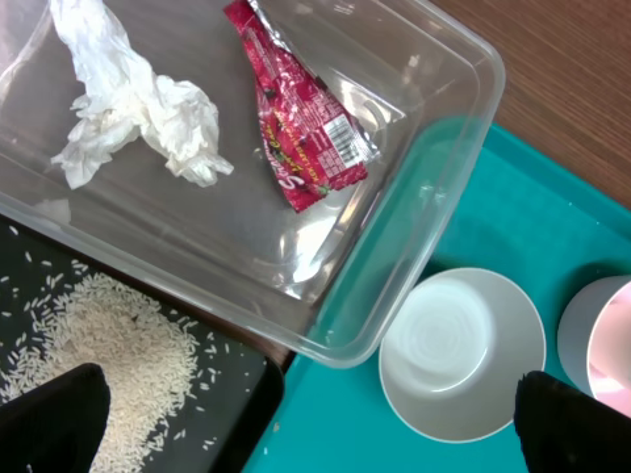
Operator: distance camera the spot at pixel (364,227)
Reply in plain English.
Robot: About 31.5 centimeters from the camera.
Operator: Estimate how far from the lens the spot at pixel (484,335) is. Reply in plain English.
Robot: It's roughly 33.3 centimeters from the lens.
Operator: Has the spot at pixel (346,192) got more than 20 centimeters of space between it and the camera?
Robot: yes
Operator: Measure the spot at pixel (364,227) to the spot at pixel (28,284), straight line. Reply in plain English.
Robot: About 23.5 centimeters apart.
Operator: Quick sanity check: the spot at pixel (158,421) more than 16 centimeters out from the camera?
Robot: yes
